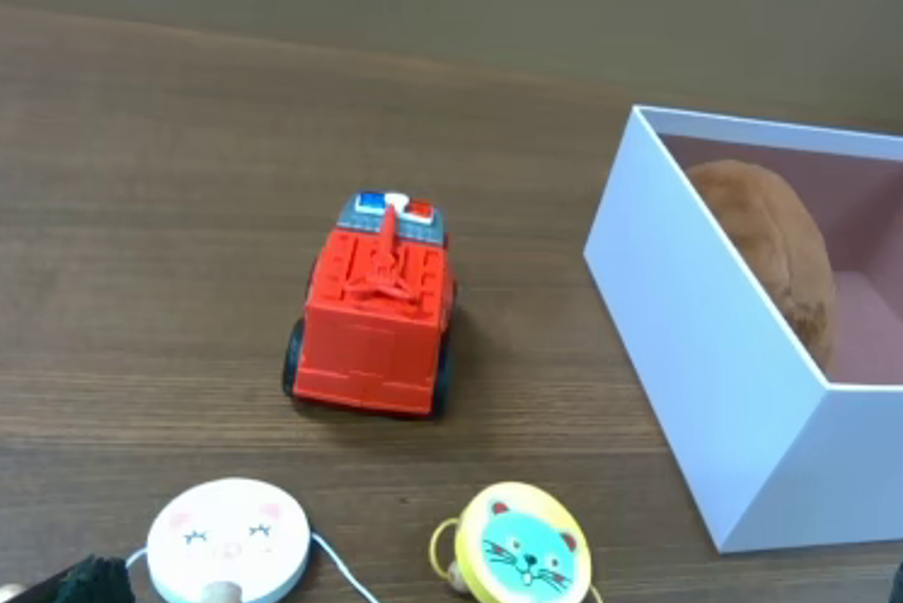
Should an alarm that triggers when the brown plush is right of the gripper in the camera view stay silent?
no

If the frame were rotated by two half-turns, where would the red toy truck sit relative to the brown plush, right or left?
left

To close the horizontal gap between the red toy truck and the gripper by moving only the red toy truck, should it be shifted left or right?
right

